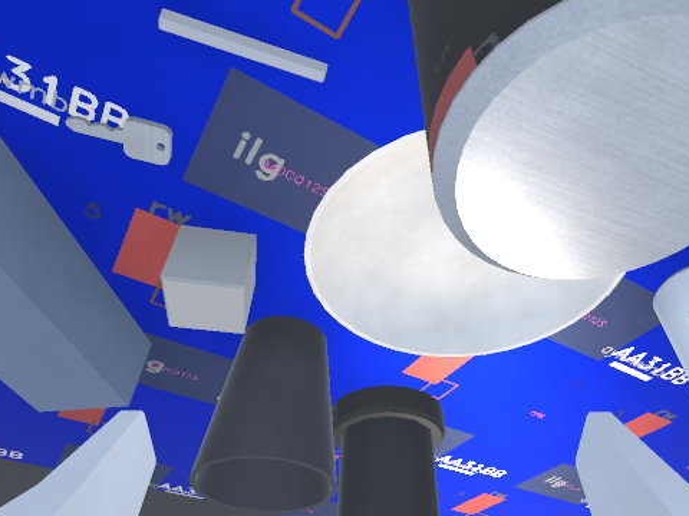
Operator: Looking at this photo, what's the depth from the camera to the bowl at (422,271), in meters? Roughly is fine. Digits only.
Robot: 0.28
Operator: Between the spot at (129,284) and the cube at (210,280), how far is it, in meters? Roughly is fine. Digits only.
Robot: 0.09
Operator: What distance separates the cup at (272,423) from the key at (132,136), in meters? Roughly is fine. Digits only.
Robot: 0.15
